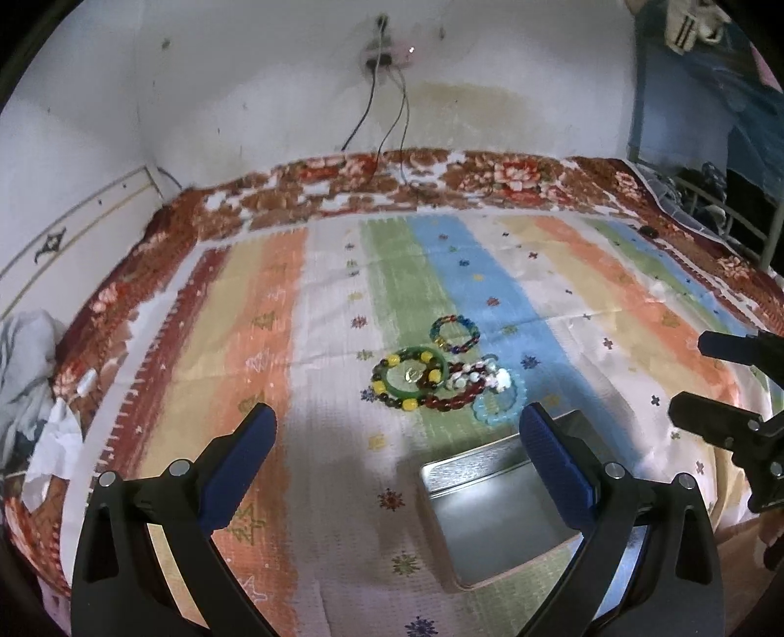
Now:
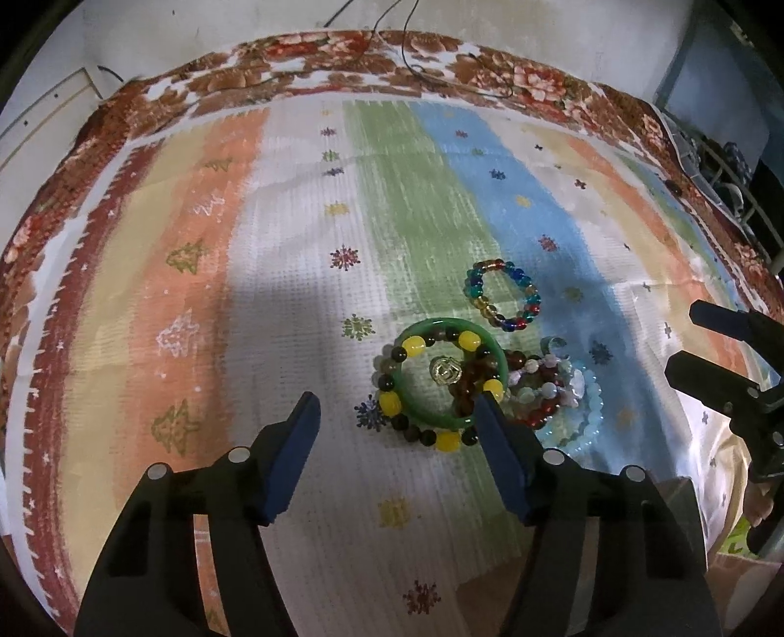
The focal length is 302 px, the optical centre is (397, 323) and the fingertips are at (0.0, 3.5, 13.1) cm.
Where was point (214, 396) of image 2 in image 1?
[282, 388]
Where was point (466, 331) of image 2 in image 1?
[424, 352]
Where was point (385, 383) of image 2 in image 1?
[376, 377]
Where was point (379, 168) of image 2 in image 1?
[381, 269]
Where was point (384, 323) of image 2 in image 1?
[380, 352]
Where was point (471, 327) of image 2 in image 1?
[427, 349]
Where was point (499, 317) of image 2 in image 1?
[449, 345]
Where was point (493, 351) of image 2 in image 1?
[439, 360]
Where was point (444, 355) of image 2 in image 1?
[413, 366]
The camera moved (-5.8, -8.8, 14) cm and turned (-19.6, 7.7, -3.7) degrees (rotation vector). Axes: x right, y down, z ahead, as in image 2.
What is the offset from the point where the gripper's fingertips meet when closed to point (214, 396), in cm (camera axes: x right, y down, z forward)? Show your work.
Match in image 1: (282, 388)
Lens distortion: large, but it has little effect on this depth
Corrected for the turn = (282, 388) rotated by (19.6, -7.7, 3.7) degrees = (233, 275)
Disparity in y = 275 - 396 = -121 px
Pixels from centre = 275 - 323 = -48 px
Depth = (focal length × move down - pixels from centre × move ahead) / disparity = (302 × (-8.8) - (-48) × 14) / (-121) = (-2657.6 - (-672)) / (-121) = -1985.6 / (-121) = 16.4 cm
Right of the camera ≈ -11.8 cm
Down from the camera ≈ 4.7 cm
From the fingertips = (right, down, depth) - fingertips = (-11.8, 4.7, 16.4) - (0.0, 3.5, 13.1) = (-11.8, 1.2, 3.3) cm
Is that point where the fingertips would close? no
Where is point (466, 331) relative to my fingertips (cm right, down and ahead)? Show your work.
Match in image 1: (424, 352)
Lens distortion: small
Corrected for the turn = (424, 352) rotated by (19.6, -7.7, 3.7) degrees = (385, 247)
Disparity in y = 247 - 331 = -84 px
Pixels from centre = 247 - 323 = -76 px
Depth = (focal length × move down - pixels from centre × move ahead) / disparity = (302 × (-8.8) - (-76) × 14) / (-84) = (-2657.6 - (-1064)) / (-84) = -1593.6 / (-84) = 19.0 cm
Right of the camera ≈ 4.5 cm
Down from the camera ≈ 0.5 cm
From the fingertips = (right, down, depth) - fingertips = (4.5, 0.5, 19.0) - (0.0, 3.5, 13.1) = (4.5, -3.0, 5.9) cm
Is that point where the fingertips would close? no
